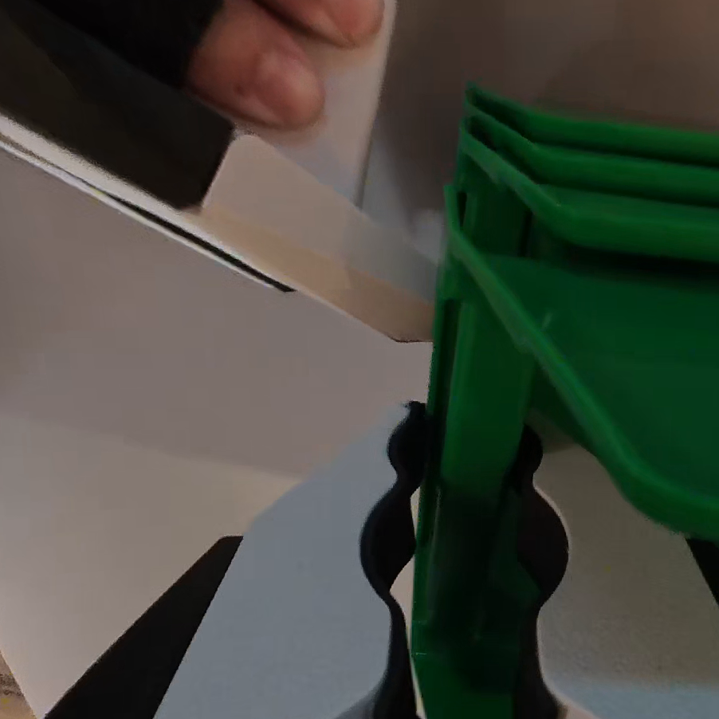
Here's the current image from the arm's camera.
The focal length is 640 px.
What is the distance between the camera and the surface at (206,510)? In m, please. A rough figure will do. 0.34 m
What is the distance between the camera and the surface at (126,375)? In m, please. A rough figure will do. 0.30 m
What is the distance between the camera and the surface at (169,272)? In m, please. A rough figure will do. 0.27 m
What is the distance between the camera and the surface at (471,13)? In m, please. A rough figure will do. 0.21 m
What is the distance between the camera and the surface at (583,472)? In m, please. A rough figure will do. 0.10 m
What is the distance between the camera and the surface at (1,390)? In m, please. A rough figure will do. 0.32 m
